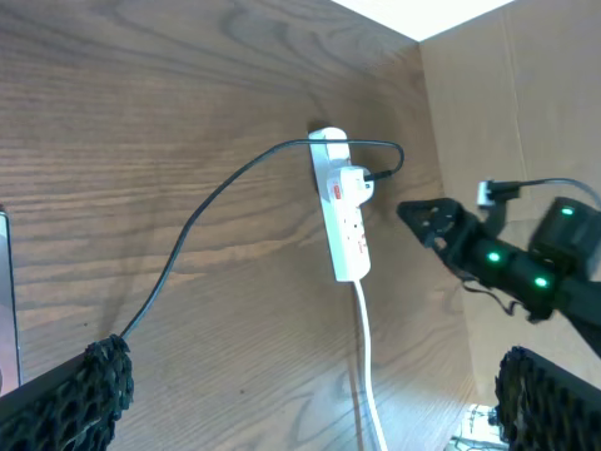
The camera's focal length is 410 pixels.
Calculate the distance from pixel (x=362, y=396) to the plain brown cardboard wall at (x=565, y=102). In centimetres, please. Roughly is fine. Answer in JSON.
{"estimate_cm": 62}
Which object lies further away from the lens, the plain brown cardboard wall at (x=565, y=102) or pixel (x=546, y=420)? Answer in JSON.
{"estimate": "plain brown cardboard wall at (x=565, y=102)"}
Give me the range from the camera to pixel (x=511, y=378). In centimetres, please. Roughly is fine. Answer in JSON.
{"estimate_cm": 9}
